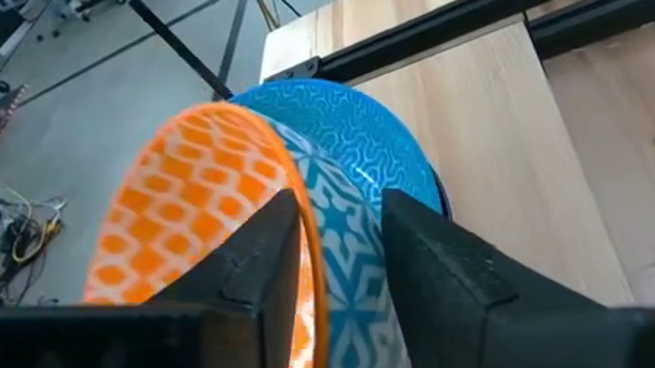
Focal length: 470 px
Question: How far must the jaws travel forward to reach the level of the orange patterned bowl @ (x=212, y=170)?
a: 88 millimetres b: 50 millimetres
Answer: b

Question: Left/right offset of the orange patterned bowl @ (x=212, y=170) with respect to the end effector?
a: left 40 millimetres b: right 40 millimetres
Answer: a

